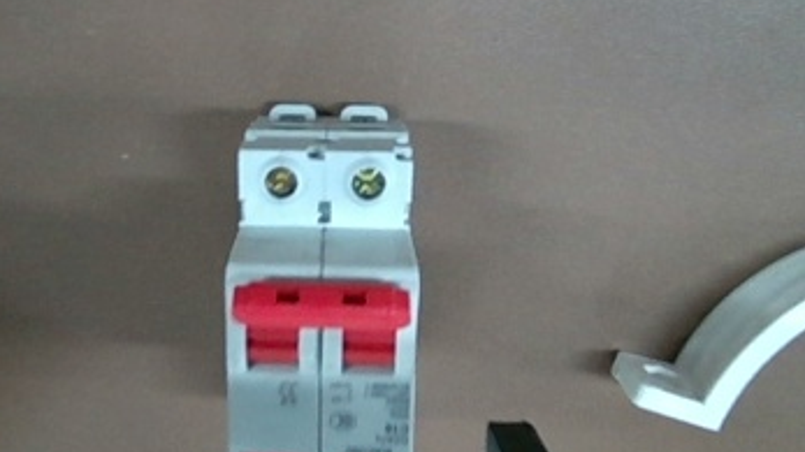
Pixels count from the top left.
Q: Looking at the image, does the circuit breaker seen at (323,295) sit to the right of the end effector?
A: yes
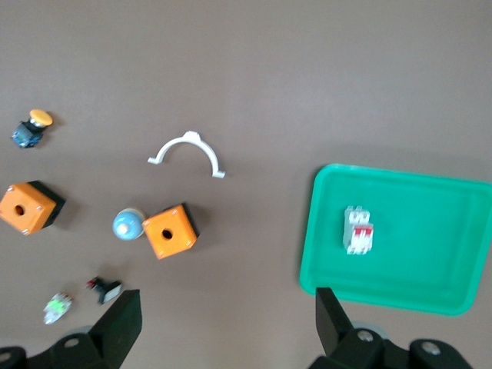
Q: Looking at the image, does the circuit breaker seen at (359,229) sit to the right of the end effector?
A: yes
